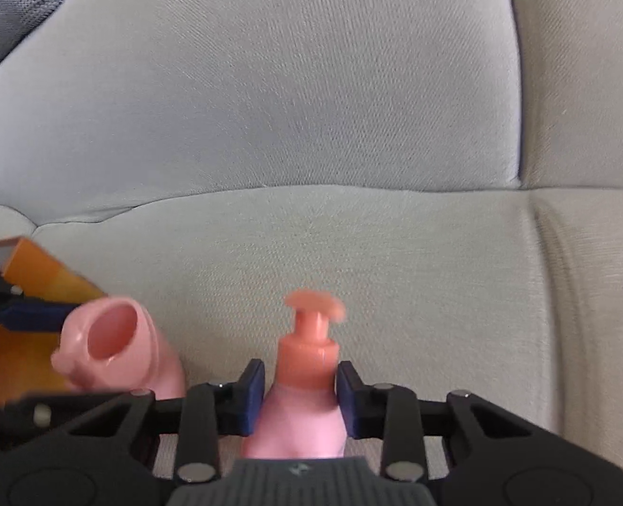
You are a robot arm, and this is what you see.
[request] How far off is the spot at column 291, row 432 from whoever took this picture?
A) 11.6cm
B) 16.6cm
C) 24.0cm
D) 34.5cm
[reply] A)
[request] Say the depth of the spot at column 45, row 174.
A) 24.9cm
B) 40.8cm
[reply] B)
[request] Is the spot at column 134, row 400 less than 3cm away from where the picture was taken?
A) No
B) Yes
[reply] A)
